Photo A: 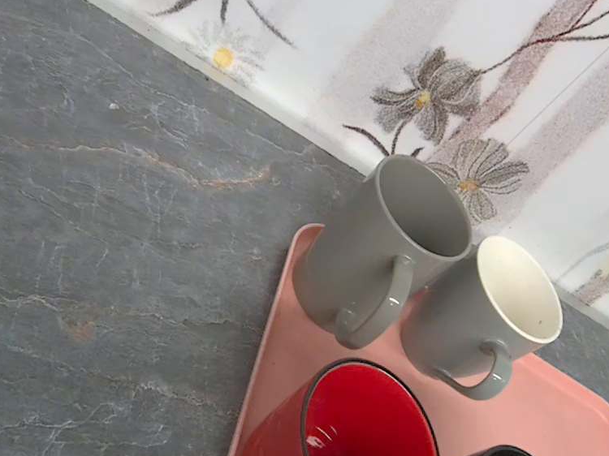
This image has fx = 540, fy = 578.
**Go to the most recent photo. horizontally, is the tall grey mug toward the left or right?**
right

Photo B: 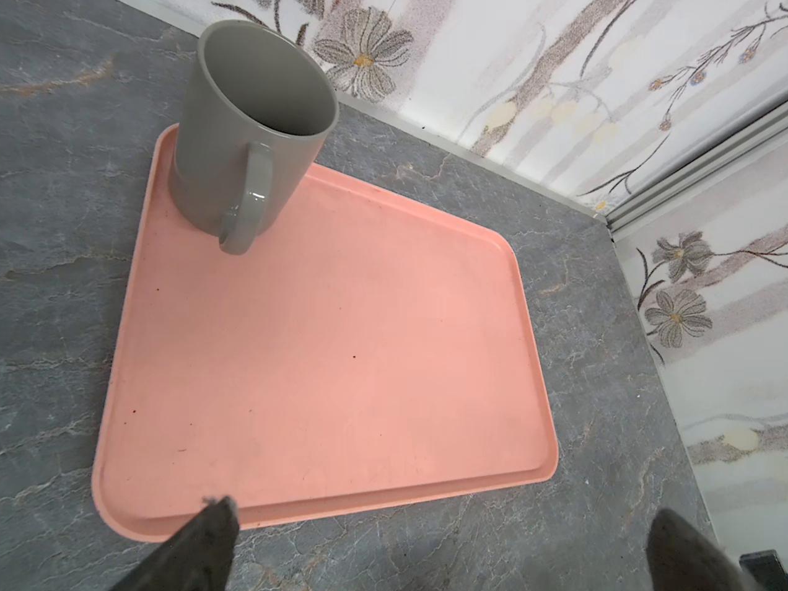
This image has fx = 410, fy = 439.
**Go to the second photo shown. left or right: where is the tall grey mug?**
left

